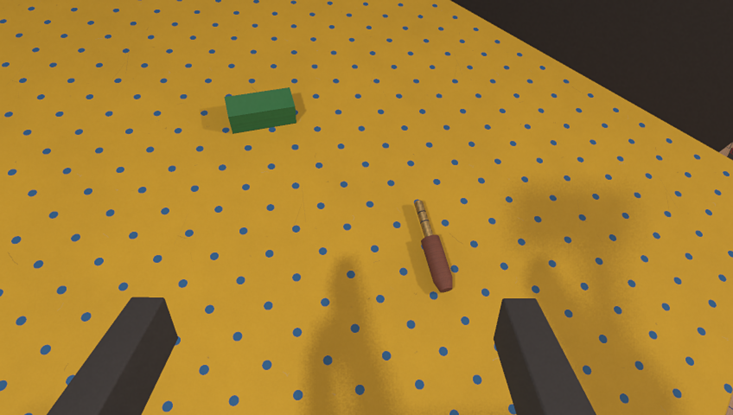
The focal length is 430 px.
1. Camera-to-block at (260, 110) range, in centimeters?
32.0 cm
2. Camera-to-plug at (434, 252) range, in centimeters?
28.1 cm
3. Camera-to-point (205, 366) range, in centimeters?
24.6 cm
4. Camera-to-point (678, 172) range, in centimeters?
35.1 cm
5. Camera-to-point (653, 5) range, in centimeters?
56.1 cm
